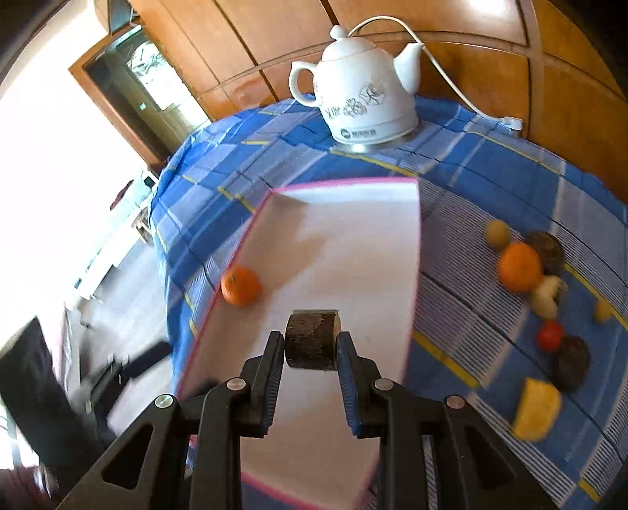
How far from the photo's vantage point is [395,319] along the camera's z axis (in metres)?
0.183

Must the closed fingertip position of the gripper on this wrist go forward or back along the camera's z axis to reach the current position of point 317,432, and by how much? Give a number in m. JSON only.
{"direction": "forward", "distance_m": 0.029}

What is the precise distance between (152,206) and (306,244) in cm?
63.4

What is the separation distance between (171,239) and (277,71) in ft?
1.950

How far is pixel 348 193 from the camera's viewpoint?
263mm

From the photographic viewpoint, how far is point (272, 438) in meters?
0.166

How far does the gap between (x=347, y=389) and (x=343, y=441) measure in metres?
0.107

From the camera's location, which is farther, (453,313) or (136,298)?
(136,298)

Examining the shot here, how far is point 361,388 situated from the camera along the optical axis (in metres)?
0.076

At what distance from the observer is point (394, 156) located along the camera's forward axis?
0.288 m

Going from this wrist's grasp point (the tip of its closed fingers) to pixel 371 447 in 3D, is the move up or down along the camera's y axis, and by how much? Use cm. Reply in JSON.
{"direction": "down", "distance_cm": 8.9}

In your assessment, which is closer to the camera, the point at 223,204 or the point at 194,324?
the point at 194,324

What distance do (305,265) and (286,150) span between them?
0.873 feet

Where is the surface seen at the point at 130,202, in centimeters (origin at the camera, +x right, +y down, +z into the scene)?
(-161.7, -64.8, 167.1)

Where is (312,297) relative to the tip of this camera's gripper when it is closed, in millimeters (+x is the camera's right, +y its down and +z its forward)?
(2, -14, 95)

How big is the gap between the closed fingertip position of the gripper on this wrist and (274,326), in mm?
102

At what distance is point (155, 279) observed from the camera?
4.793ft

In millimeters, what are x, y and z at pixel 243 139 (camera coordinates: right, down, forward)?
(-178, -367, 571)

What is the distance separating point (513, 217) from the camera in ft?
0.591

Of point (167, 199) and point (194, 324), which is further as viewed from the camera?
point (167, 199)

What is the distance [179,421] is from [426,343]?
0.171 metres

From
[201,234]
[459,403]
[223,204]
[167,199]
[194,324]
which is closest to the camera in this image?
[459,403]

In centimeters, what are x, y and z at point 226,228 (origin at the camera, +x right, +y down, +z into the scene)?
(-12.2, -6.7, 34.0)

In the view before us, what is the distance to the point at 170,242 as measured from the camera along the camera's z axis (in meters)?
0.418

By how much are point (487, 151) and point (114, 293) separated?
8.344 ft

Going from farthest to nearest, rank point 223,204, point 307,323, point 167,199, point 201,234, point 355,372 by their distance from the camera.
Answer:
point 167,199 > point 223,204 > point 201,234 > point 307,323 > point 355,372

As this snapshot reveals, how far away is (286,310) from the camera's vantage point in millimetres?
229
